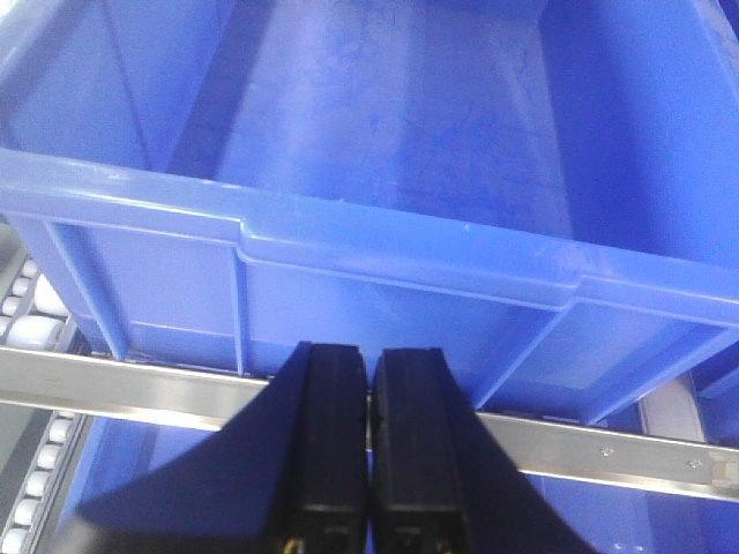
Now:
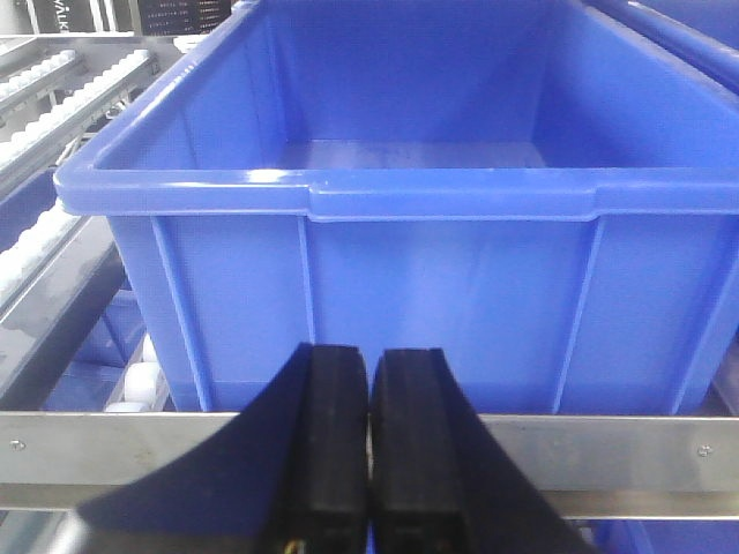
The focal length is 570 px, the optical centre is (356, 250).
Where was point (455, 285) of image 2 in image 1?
[401, 313]
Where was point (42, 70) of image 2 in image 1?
out of view
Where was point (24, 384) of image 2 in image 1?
out of view
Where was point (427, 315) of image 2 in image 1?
[366, 327]
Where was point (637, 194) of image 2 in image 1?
[623, 291]
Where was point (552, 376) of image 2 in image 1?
[482, 385]
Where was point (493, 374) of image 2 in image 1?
hidden
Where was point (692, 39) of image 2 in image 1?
out of view
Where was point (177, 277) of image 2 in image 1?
[80, 260]
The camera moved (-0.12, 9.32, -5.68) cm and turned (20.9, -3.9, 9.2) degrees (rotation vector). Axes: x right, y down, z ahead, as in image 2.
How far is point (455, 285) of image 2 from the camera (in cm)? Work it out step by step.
In image 1: (401, 313)
Lens distortion: small
Corrected for the turn = (401, 313) rotated by (-20.9, 3.9, -9.2) degrees = (477, 531)
Disparity in y = 531 - 285 = 246 px
Pixels from centre = 531 - 250 = 281 px
Depth = (focal length * move down - pixels from centre * move ahead) / disparity = (570 * 9.32 - 281 * (-5.68)) / 246 = (5312.4 - (-1596.08)) / 246 = 6908.48 / 246 = 28.1 cm
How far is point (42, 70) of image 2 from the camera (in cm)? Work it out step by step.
In image 1: out of view, so can't triangulate
Depth ≈ 98.7 cm
